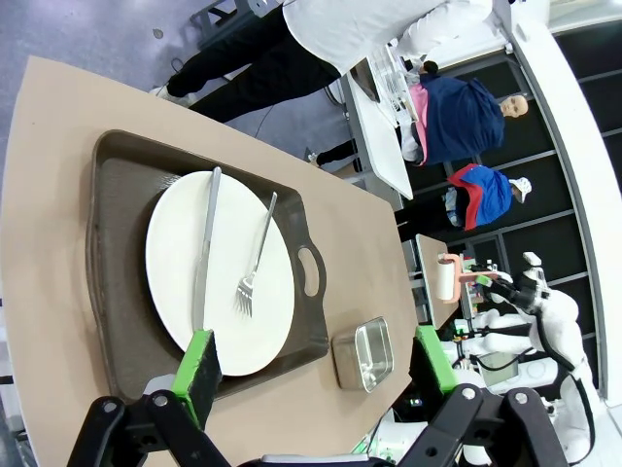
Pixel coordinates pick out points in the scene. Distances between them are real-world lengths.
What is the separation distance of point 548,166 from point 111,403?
486.8 centimetres

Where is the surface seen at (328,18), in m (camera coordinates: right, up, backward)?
(0.058, 0.674, -0.941)

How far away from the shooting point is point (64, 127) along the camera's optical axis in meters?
0.286

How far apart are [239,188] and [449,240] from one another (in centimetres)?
456.2

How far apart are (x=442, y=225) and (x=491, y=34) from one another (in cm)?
278.5

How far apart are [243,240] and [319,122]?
108.95 inches

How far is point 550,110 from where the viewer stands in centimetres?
345.6

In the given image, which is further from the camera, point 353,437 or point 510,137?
point 510,137

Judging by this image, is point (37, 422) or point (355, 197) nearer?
point (37, 422)

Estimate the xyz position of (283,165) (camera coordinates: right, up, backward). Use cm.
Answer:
(-5.0, 13.6, -64.7)

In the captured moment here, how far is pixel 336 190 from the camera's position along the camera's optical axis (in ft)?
2.738

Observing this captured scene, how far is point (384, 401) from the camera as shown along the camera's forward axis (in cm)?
77.9

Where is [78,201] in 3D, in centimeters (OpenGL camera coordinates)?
(-22.5, 3.6, -29.1)

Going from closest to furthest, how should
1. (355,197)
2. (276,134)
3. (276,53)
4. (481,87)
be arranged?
1. (355,197)
2. (276,53)
3. (481,87)
4. (276,134)

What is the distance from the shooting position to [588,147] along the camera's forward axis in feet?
10.674

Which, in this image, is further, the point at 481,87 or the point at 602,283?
the point at 602,283

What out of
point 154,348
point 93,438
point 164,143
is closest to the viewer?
point 93,438

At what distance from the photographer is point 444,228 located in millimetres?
3261

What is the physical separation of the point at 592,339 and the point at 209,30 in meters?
5.173

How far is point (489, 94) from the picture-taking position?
191.2 cm

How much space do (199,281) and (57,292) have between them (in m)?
0.163

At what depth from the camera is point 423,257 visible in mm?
2079

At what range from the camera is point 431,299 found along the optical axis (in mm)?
2062
